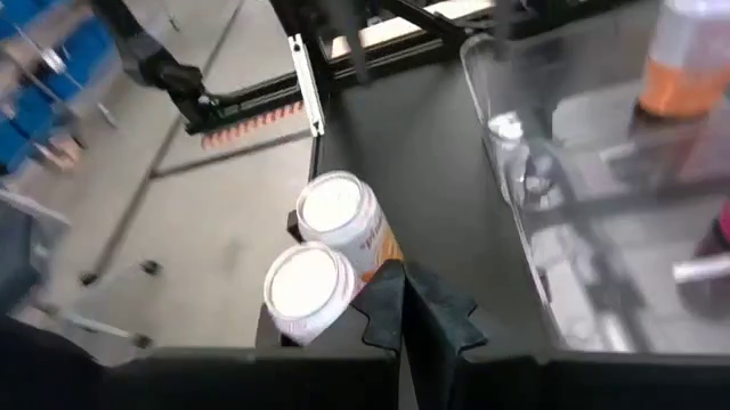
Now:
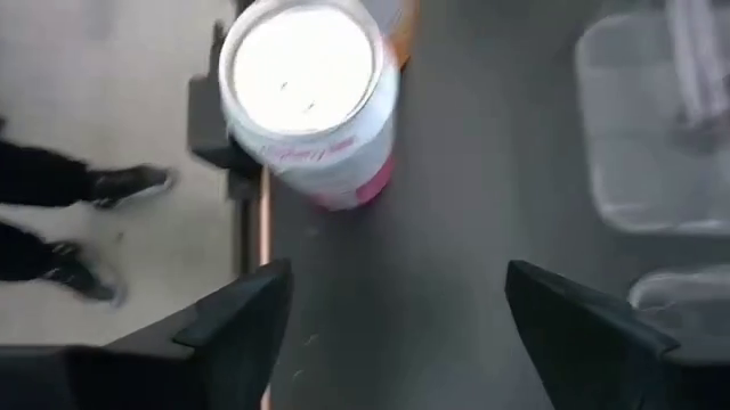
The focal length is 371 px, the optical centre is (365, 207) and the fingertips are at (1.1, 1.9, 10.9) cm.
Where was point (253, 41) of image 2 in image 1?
[281, 273]
